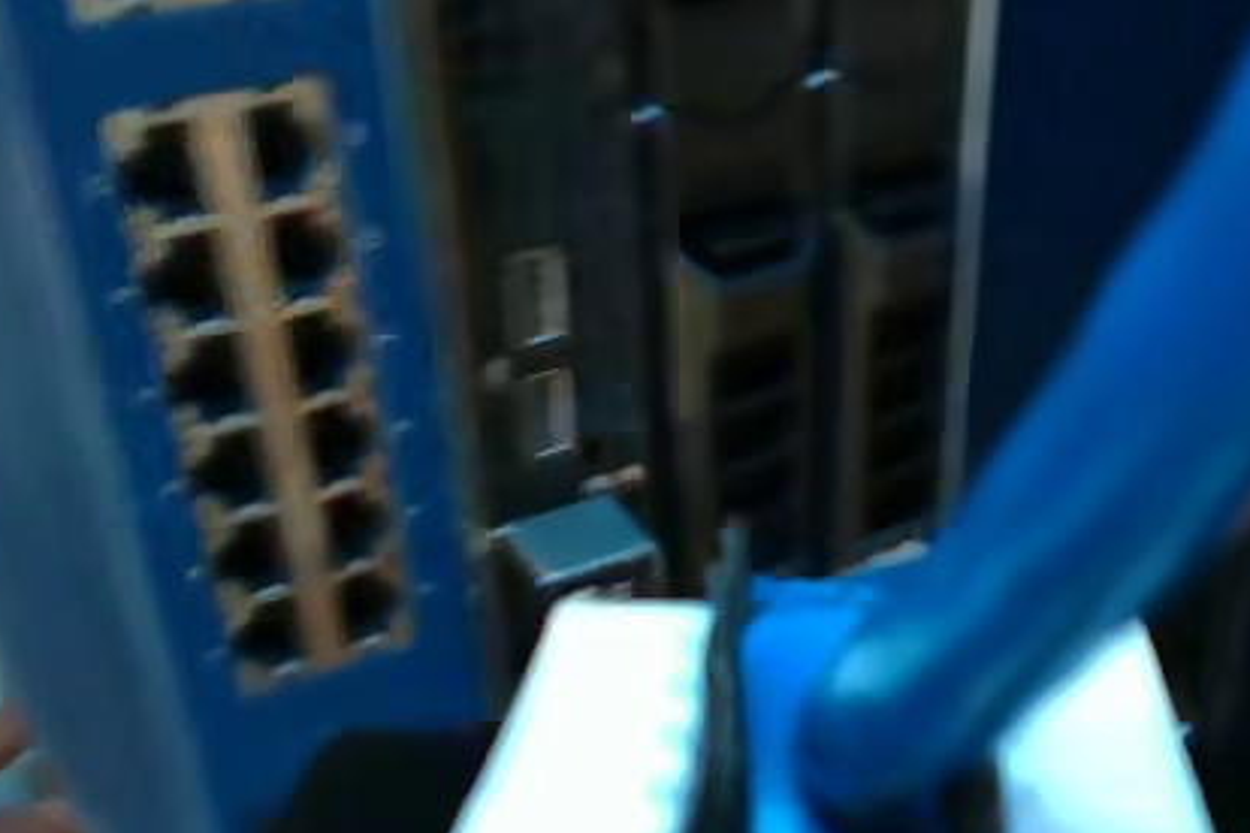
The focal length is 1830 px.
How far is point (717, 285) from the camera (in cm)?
26.4
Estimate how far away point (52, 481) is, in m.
0.27
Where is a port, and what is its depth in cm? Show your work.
Pixel: (203, 384)
Edge pixels: (196, 340), (215, 416)
Apparent size = sqrt((215 - 196)^2 + (416 - 340)^2) = 78 px
Physical size: about 1.0 cm
Depth = focal length * physical size / apparent size = 1830 * 1.0 / 78 = 23.5 cm
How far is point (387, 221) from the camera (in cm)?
23.6
